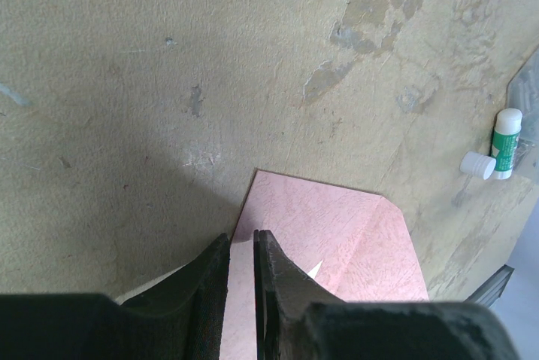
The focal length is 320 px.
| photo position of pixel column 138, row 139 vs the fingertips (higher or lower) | Higher |
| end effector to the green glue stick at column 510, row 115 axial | 15 cm |
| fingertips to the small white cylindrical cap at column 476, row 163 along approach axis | 11 cm |
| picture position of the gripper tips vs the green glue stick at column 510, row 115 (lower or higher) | Lower |
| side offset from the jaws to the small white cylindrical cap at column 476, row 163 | Right: 19 cm |
